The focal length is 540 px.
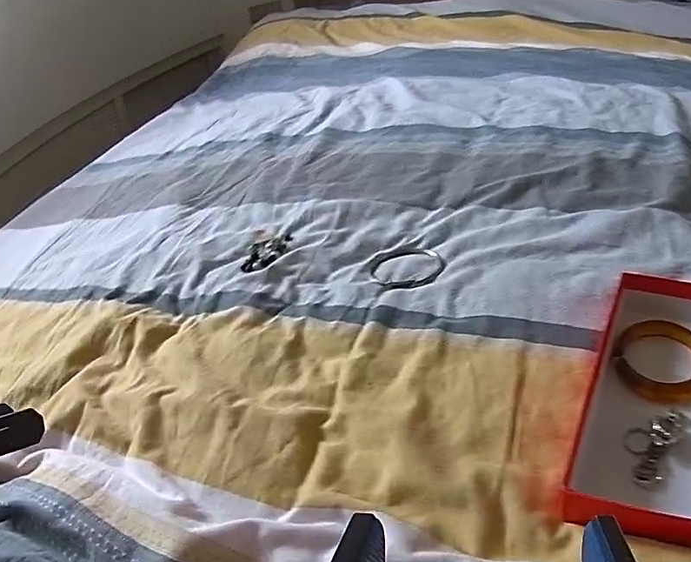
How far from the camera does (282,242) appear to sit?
0.598 m

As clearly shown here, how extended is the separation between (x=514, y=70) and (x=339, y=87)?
379mm

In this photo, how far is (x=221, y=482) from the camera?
1.139 feet

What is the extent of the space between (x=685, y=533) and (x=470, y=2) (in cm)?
167.8

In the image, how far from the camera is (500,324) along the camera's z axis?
0.410m

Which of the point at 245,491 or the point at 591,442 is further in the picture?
the point at 245,491

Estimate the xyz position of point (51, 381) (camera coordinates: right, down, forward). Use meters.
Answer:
(-0.314, 0.084, 0.496)

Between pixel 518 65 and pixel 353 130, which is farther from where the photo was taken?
pixel 518 65

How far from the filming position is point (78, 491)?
13.75 inches

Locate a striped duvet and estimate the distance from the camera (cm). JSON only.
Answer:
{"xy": [435, 144], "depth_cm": 75.0}

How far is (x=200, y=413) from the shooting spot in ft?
1.294

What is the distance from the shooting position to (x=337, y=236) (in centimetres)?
58.4

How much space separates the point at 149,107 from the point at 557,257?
2.005 metres

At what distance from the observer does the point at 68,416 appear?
0.441 metres

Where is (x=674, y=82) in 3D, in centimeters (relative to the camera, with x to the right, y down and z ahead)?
(63.9, -45.3, 91.4)

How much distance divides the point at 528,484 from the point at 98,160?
3.988 feet

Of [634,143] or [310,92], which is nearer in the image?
[634,143]

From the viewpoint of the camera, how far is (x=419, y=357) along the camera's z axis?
0.401 m
